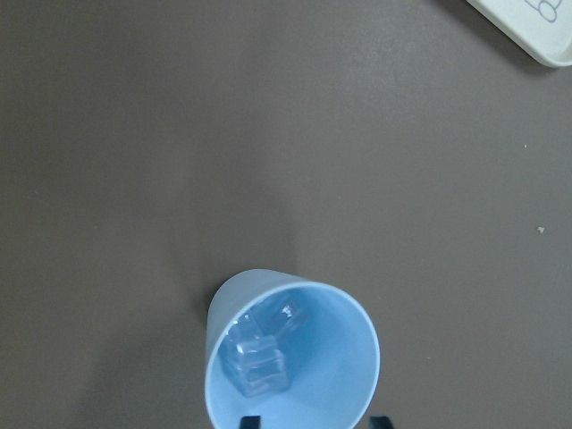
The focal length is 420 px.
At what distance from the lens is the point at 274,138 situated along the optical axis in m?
0.249

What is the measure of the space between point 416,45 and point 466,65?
42 millimetres

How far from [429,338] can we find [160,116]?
0.228 meters

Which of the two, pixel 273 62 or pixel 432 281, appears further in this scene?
pixel 432 281

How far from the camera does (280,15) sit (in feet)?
0.806

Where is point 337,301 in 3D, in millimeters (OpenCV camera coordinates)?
(24, 39, 192)

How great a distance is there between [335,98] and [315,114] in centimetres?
1.7

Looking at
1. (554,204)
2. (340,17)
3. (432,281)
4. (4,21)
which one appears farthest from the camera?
(554,204)

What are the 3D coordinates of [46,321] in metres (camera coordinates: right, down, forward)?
(-0.127, 0.055, 0.219)

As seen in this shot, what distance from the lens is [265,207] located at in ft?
0.822

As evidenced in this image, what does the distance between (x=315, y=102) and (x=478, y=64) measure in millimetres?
125

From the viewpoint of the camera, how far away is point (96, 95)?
220 mm

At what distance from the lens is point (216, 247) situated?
0.798ft

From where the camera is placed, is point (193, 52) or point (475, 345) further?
point (475, 345)

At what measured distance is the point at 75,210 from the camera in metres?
0.220

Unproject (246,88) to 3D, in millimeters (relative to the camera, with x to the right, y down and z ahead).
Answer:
(-23, -75, 243)

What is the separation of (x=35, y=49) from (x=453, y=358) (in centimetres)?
32.2

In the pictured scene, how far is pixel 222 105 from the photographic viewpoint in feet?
0.785

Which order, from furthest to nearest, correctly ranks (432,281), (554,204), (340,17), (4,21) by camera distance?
1. (554,204)
2. (432,281)
3. (340,17)
4. (4,21)

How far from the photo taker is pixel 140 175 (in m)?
0.229

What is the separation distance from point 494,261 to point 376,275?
3.80 inches

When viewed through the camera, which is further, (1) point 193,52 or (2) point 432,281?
(2) point 432,281

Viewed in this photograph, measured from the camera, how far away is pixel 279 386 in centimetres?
22.8
